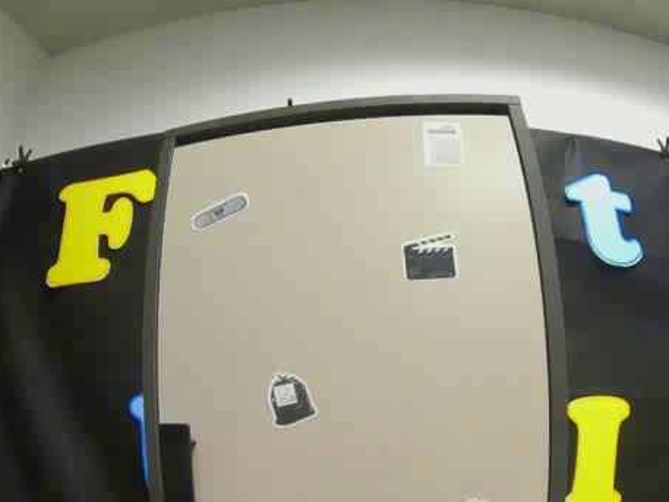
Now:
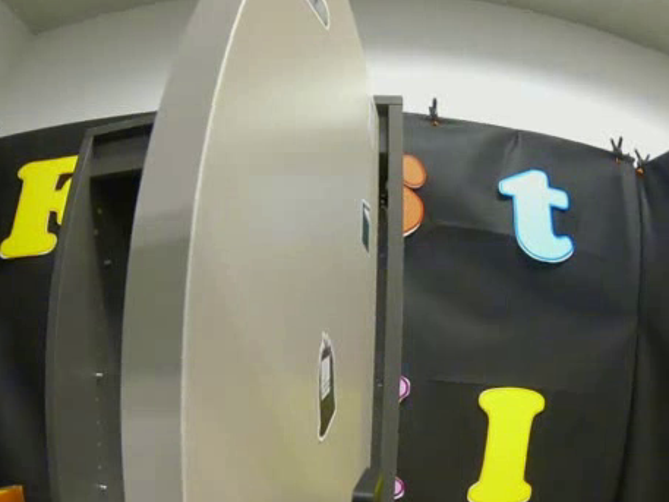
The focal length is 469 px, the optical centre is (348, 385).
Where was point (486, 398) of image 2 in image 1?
[574, 408]
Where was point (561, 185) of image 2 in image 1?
[622, 188]
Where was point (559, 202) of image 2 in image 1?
[623, 205]
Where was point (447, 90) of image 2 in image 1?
hidden
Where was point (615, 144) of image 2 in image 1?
[663, 144]
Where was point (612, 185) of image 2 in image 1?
[666, 185]
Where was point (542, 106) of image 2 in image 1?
[588, 112]
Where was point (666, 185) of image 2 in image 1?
out of view
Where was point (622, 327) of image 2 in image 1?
out of view
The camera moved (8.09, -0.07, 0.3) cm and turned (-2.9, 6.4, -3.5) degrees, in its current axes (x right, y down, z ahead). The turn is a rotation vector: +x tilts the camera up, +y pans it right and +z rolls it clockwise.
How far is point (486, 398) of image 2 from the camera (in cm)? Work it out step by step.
Match in image 1: (574, 408)
Lens distortion: too large to triangulate
Depth ~ 95.2 cm
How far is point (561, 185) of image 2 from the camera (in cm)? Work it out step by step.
Match in image 1: (622, 188)
Lens distortion: too large to triangulate
Depth ~ 96.6 cm
